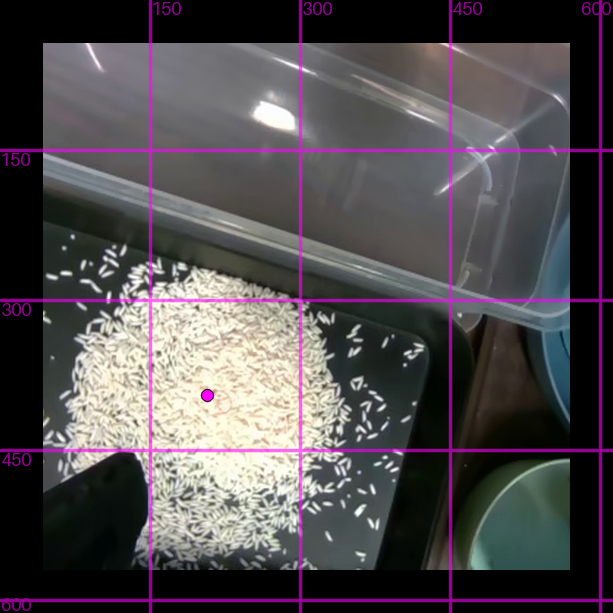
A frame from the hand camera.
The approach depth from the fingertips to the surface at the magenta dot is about fourteen centimetres.
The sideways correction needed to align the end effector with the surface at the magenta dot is eight centimetres to the left.
